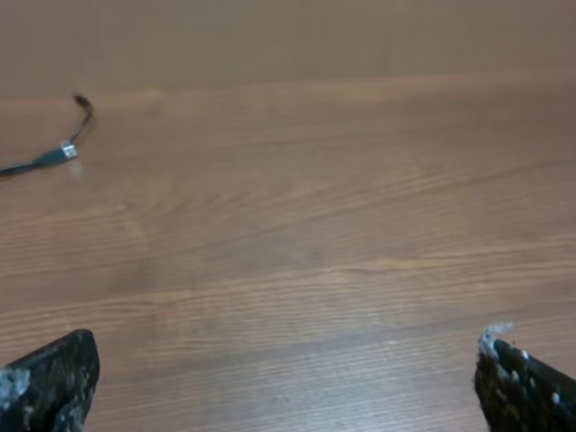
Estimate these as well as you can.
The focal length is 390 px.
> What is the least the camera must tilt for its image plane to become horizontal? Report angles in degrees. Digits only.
44
